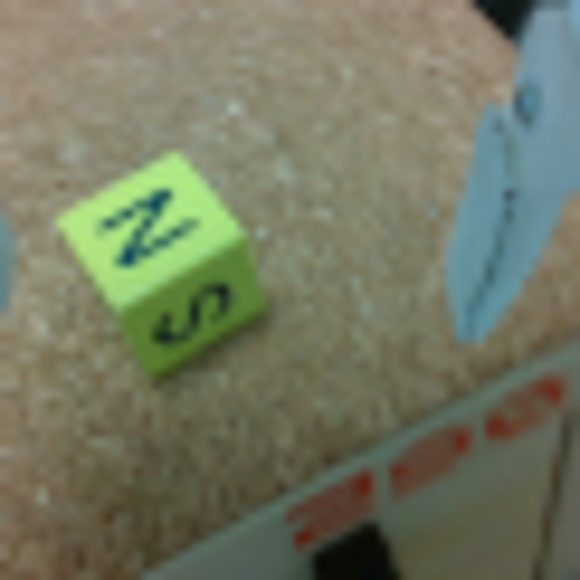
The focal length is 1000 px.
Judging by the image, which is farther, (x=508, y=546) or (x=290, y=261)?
(x=508, y=546)

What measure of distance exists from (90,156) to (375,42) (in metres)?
0.093

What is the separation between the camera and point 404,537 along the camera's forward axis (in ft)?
0.943

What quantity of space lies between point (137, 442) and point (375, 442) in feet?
0.186

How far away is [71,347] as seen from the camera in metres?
0.258

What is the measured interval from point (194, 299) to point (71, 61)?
0.123 meters

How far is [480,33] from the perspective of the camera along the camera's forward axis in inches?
11.88

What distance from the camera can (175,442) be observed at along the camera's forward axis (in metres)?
0.239

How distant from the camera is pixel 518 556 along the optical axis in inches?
14.26

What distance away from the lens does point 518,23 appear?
2.017 ft

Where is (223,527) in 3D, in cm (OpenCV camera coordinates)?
(-1.5, 5.4, 22.8)

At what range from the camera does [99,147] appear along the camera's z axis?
29.6cm

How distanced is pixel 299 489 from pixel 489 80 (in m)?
0.133

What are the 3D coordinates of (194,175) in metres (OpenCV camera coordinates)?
(-0.023, -0.027, 0.238)

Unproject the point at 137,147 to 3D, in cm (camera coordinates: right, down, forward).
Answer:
(-4.5, -4.2, 29.4)

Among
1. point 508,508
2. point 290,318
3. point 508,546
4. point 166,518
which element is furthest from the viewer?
point 508,546

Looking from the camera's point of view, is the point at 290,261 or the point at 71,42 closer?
the point at 290,261

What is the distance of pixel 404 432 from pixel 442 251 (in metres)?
0.050

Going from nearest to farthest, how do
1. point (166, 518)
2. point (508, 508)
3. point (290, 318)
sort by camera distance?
point (166, 518)
point (290, 318)
point (508, 508)

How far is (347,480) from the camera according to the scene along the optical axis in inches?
9.35

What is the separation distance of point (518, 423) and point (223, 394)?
7.7cm

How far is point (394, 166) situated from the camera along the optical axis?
0.276m

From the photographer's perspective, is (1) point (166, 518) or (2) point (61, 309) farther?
(2) point (61, 309)
